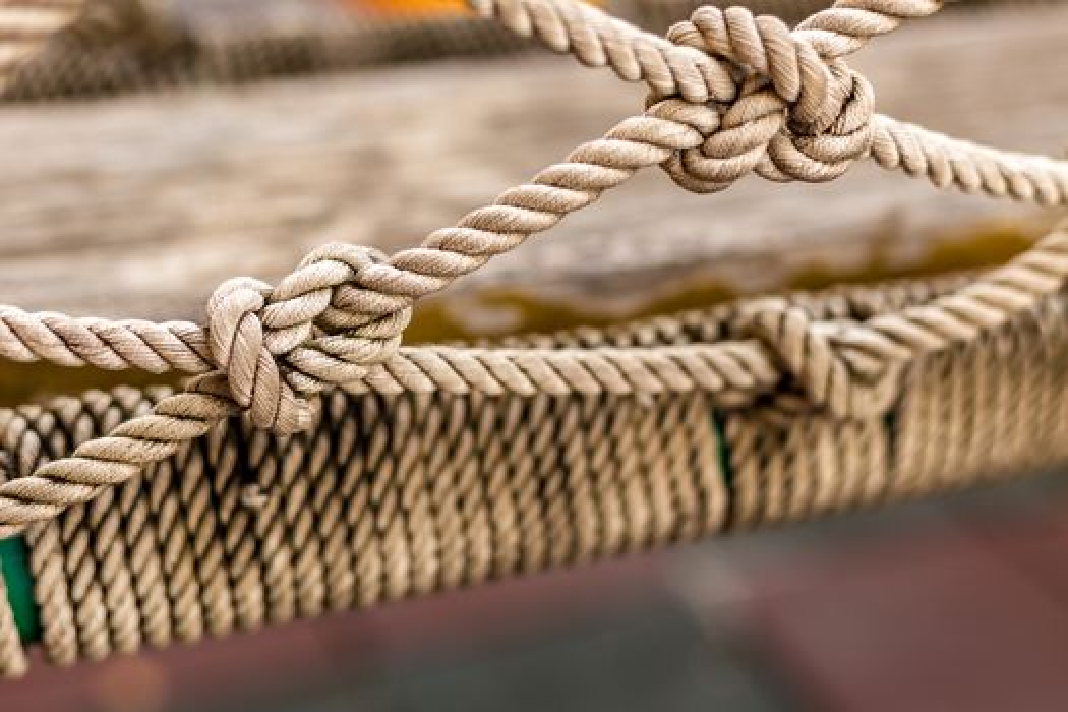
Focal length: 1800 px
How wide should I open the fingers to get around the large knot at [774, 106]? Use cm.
4.7 centimetres.

